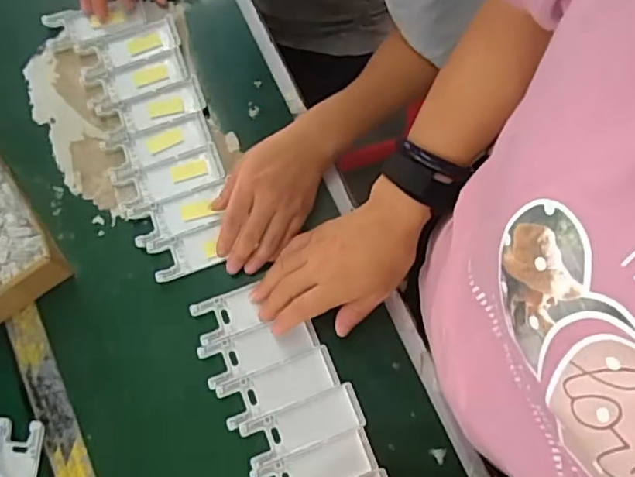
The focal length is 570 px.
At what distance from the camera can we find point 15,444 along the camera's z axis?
0.507 meters

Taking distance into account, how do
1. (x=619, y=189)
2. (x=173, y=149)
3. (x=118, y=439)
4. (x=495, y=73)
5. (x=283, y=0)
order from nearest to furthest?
(x=619, y=189)
(x=495, y=73)
(x=118, y=439)
(x=173, y=149)
(x=283, y=0)

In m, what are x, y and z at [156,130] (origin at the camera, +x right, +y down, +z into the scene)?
(-0.165, -0.111, 0.581)

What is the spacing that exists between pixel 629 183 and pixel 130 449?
1.518ft

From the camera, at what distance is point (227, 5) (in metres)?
0.642

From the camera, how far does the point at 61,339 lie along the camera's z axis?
0.530 metres

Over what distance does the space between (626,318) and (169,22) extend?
55.5 centimetres

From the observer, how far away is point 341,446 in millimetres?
502

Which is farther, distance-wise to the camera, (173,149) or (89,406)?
(173,149)

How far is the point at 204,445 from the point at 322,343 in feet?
0.451

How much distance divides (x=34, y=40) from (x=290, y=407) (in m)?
0.472

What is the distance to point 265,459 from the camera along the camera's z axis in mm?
499

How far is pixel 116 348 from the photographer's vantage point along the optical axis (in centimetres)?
52.4

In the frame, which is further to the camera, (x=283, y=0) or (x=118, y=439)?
(x=283, y=0)

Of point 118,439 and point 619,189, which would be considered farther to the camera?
point 118,439

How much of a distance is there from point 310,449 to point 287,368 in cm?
7.3

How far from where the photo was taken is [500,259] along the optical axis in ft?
0.809

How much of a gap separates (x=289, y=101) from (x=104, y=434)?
14.51 inches

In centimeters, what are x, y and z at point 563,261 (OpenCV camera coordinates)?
(9.3, 0.9, 21.5)

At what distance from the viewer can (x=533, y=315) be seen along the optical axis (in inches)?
9.11

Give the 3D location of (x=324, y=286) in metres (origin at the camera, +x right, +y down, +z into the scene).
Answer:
(0.006, 0.040, 0.475)

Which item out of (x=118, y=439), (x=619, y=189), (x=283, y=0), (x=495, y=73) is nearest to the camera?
(x=619, y=189)

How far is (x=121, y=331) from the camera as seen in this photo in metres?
0.528
